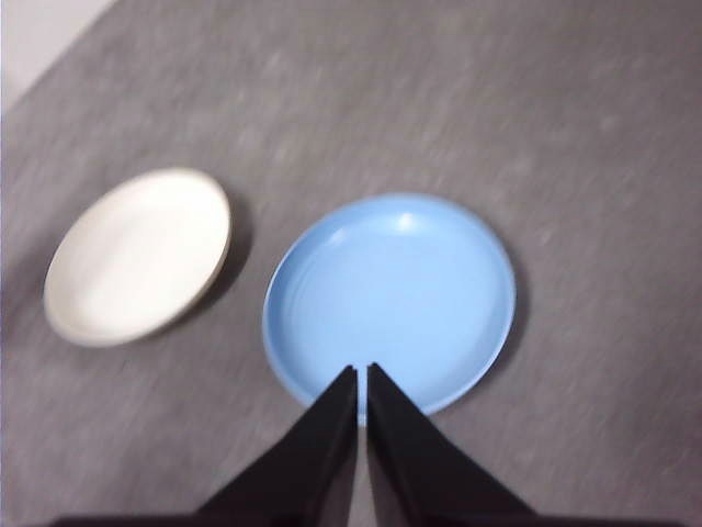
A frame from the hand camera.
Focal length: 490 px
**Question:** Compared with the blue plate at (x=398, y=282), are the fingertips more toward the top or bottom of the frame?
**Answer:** bottom

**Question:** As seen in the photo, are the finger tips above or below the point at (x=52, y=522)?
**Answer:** above

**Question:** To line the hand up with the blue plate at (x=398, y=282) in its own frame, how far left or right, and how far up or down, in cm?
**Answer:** right 3.2 centimetres; down 9.4 centimetres

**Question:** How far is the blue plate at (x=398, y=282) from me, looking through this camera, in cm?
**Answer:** ~41.5 centimetres

